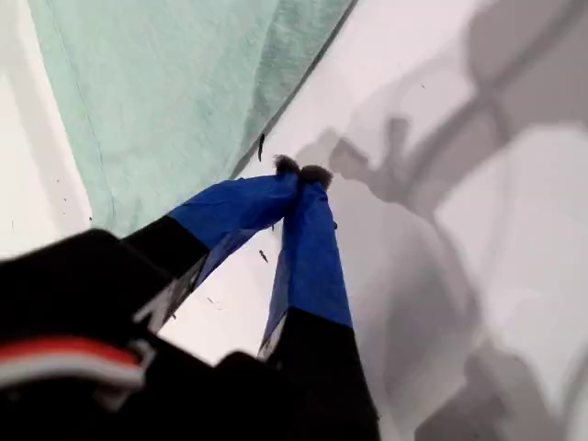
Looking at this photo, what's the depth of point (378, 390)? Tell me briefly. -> I'd say 19.6 cm.
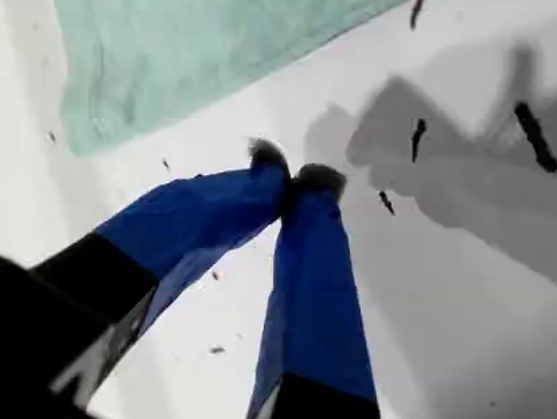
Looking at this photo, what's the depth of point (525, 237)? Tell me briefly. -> I'd say 15.4 cm.
